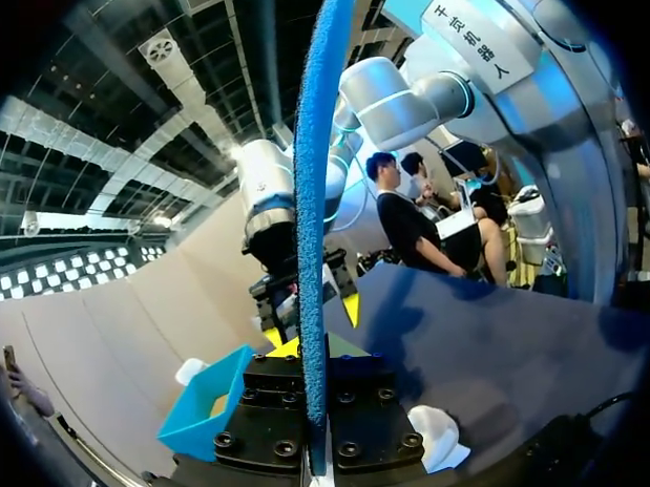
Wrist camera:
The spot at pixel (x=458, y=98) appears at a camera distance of 349 mm.
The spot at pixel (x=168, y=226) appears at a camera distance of 6143 mm.
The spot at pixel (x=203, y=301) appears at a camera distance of 2336 mm.
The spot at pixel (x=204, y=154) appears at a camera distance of 5253 mm.
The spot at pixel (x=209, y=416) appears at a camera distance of 535 mm.
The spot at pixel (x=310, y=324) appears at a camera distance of 61 mm.
